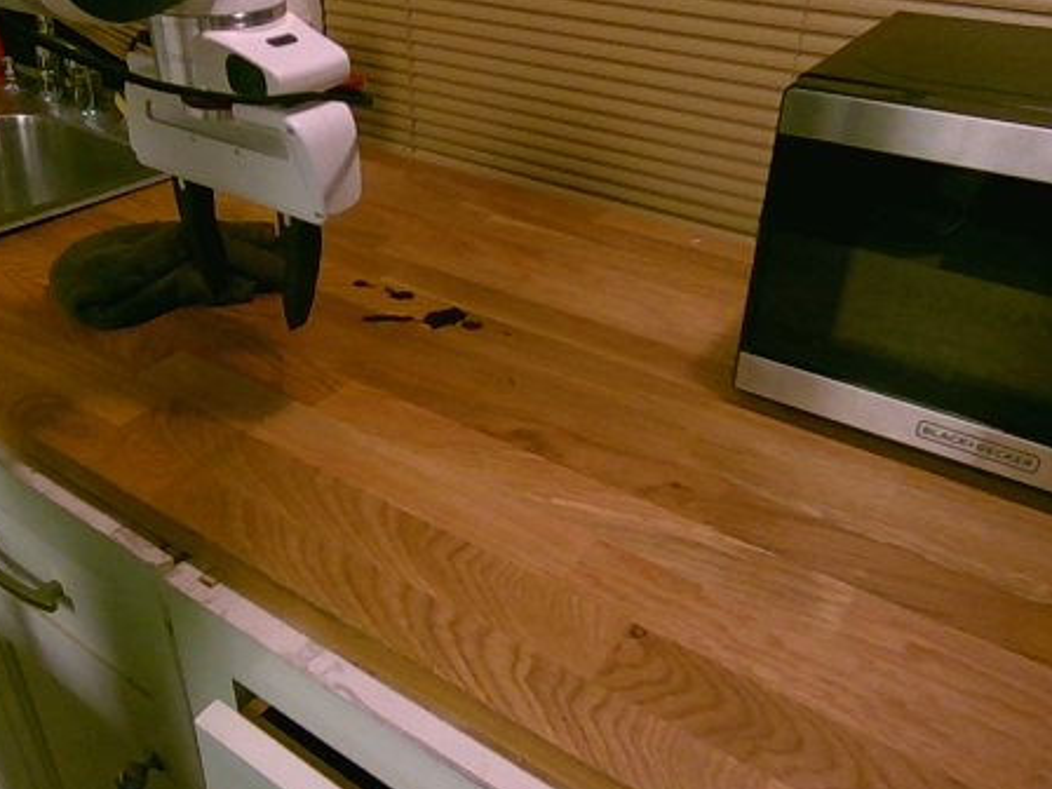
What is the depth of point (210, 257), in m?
0.700
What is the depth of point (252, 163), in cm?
60.4
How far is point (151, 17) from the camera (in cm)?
56.6
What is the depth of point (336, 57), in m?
0.572
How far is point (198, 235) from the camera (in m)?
0.690
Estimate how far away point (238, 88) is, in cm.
55.9
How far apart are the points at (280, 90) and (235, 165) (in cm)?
9.0
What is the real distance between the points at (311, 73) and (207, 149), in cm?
11.3
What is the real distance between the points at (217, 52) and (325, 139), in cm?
8.0
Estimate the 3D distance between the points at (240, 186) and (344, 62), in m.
0.112
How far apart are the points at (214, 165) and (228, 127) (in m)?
0.033
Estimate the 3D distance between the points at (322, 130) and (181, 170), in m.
0.144
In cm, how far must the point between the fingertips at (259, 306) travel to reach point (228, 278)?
4.2
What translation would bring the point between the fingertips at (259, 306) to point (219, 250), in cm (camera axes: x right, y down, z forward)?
-3.1, -4.3, 0.5
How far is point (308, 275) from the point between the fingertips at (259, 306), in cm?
6.6
